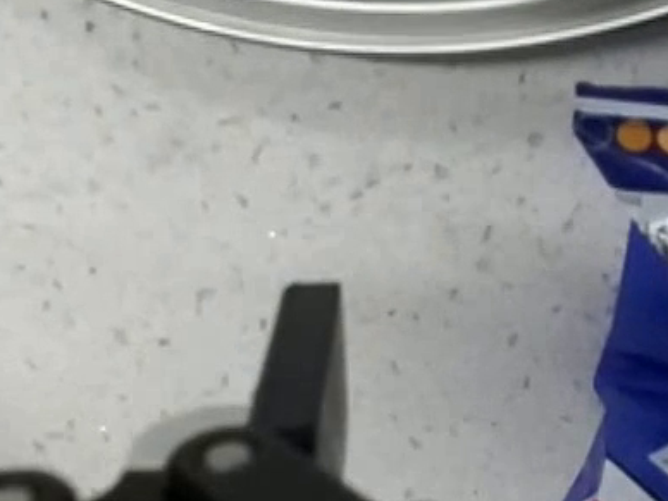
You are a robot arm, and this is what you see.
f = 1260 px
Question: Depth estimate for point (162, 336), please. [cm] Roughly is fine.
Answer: 27 cm

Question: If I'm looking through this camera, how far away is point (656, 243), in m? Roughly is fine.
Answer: 0.20 m

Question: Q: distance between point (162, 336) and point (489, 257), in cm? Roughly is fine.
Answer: 7 cm

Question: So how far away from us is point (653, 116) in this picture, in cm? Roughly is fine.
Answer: 19 cm

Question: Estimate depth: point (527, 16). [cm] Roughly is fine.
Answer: 21 cm

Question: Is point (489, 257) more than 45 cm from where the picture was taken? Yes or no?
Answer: no

